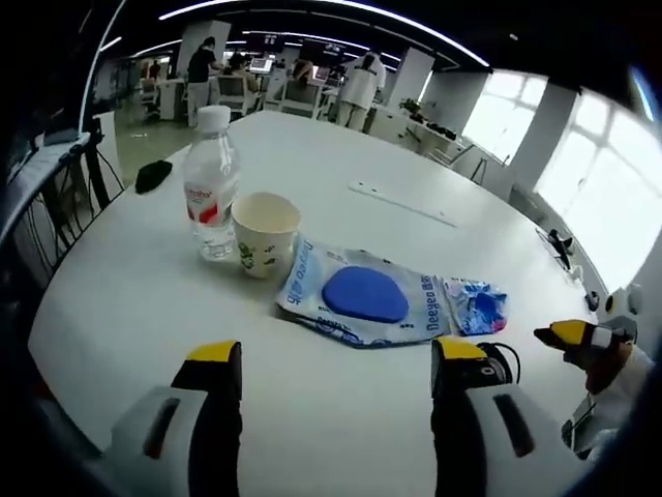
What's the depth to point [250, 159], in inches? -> 17.6
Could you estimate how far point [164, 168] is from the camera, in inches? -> 12.5
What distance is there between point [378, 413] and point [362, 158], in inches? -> 25.2
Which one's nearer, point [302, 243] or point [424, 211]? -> point [302, 243]
